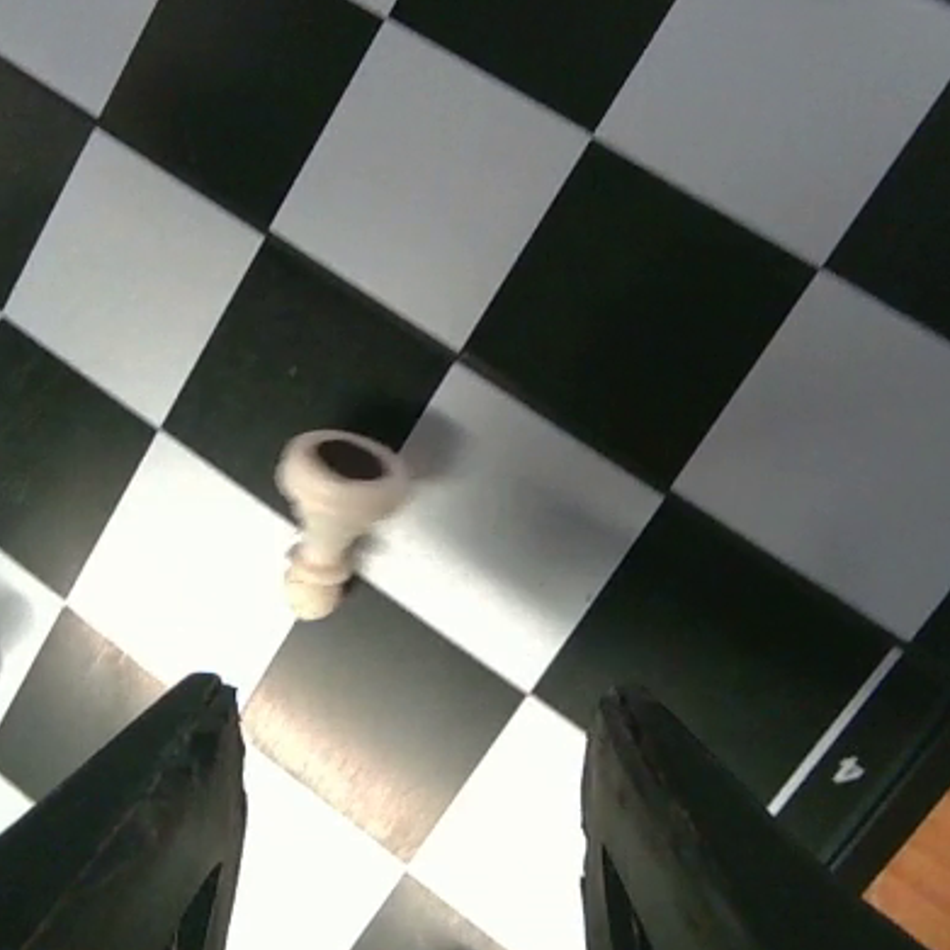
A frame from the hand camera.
| fingertips to the white pawn @ x=343, y=482 | 31 mm. |
